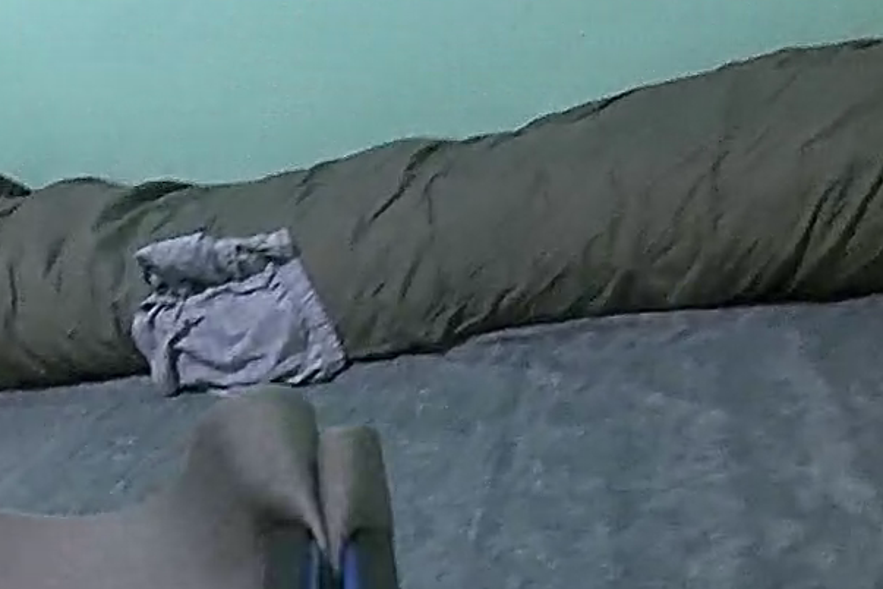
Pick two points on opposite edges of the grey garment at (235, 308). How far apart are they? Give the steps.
Physical size ~ 21.4 cm
Edge pixels: (134, 317), (321, 302)
Size in the image = sqrt((321 - 134)**2 + (317 - 302)**2) = 188 px
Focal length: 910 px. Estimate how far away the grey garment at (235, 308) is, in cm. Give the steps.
Distance = focal length * physical size / size in the image = 910 * 21.4 / 188 = 103.6 cm
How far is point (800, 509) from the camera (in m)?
0.61
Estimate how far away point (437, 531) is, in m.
0.71
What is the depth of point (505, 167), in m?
1.00
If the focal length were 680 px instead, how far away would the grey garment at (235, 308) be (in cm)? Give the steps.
Distance = focal length * physical size / size in the image = 680 * 21.4 / 188 = 77.4 cm
